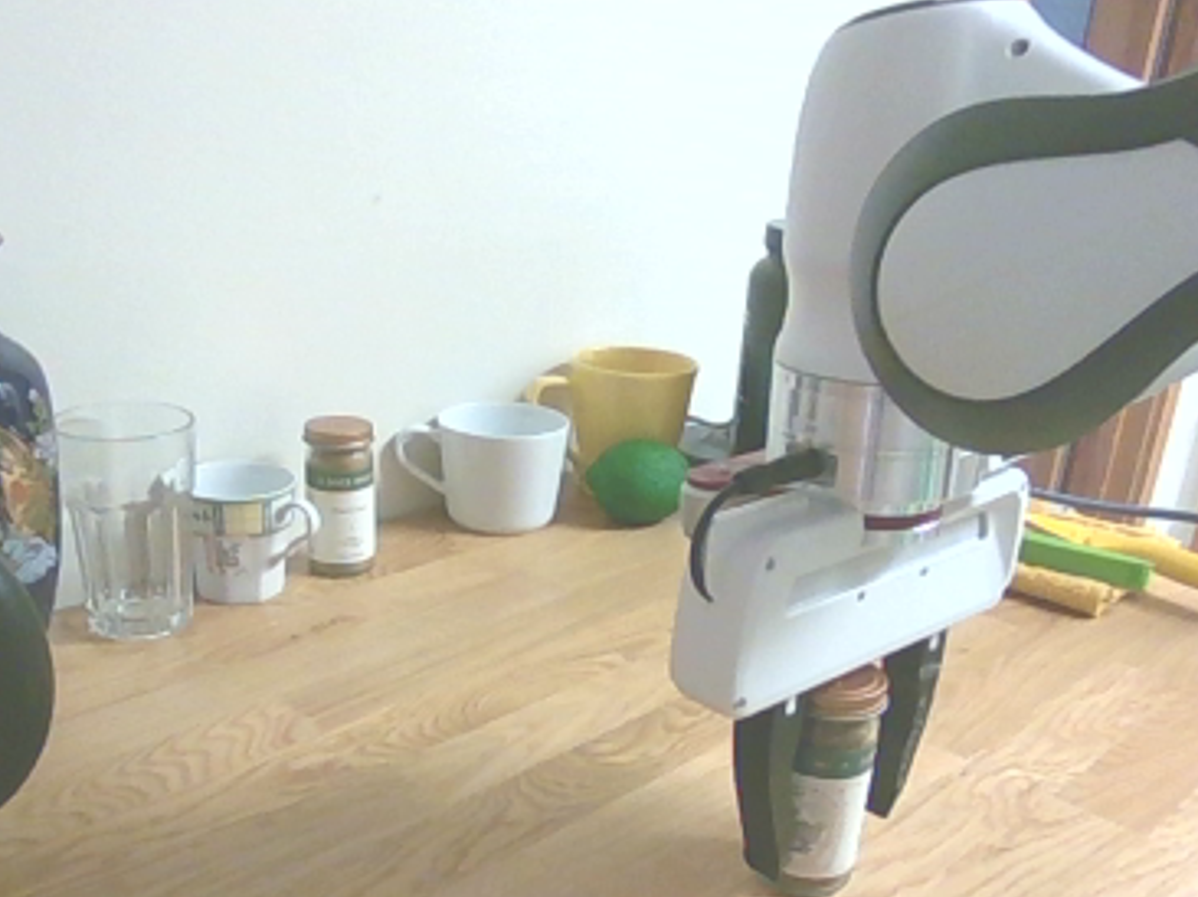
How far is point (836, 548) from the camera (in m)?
0.50
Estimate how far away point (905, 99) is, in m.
0.44
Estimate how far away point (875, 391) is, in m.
0.48
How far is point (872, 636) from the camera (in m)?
0.54
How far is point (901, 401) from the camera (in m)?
0.39
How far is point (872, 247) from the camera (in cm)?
37.3
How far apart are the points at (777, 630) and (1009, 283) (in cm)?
18.1
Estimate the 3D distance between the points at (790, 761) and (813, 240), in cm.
21.2
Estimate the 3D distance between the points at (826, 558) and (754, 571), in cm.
4.6
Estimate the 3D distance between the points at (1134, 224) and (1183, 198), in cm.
1.2
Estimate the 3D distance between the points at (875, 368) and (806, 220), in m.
0.11
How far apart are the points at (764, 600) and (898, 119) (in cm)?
17.5
